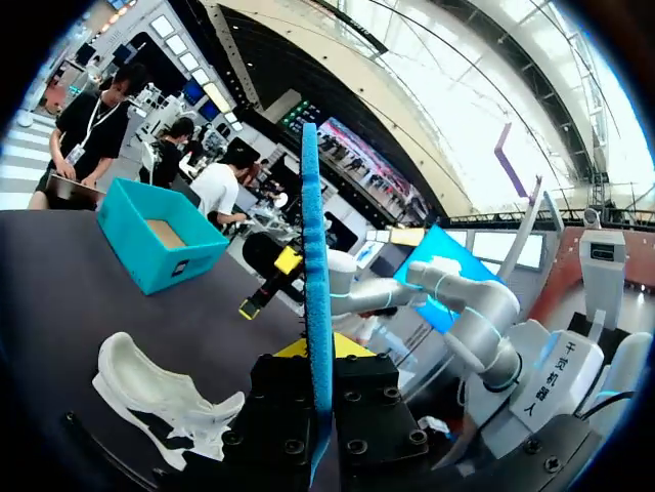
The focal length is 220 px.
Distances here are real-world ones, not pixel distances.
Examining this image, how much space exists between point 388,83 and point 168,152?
5.339m

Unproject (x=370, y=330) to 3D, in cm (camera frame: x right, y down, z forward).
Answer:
(30.8, 53.6, 137.5)

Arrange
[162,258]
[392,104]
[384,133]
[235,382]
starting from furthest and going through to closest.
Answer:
[384,133], [392,104], [235,382], [162,258]

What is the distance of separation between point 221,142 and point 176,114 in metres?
2.508

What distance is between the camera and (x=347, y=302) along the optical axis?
553 mm

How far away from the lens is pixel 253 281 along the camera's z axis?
974mm

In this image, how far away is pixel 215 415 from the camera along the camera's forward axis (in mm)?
147

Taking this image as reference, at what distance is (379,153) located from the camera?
6.463 metres

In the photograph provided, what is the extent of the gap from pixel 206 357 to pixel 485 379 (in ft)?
2.184

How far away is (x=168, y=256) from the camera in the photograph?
37.1 cm

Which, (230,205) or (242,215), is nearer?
(230,205)

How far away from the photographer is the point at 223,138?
253.31 inches

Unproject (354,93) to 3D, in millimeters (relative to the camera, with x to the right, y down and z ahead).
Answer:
(776, -4172, 4618)

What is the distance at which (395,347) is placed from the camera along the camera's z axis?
86.47 inches

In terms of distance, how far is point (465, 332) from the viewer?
13.78 inches

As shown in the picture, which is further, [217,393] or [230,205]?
[230,205]

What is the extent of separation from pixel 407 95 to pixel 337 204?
434.6 cm
